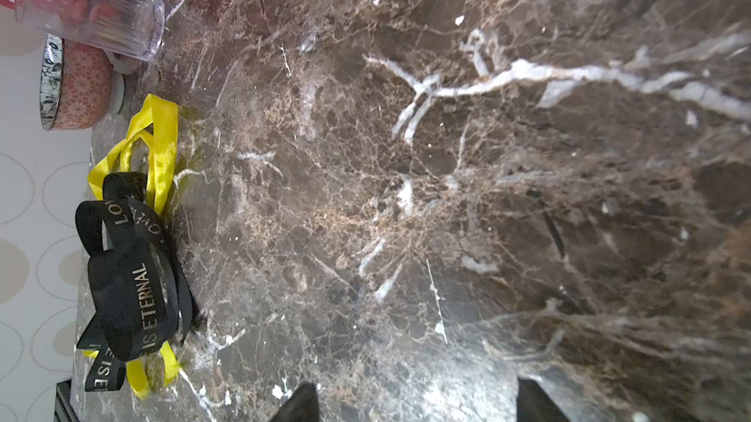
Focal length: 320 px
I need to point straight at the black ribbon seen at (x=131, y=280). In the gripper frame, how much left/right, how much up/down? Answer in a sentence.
You'd move 10.7 inches left and 3.8 inches down.
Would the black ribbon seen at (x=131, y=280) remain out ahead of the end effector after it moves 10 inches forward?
No.
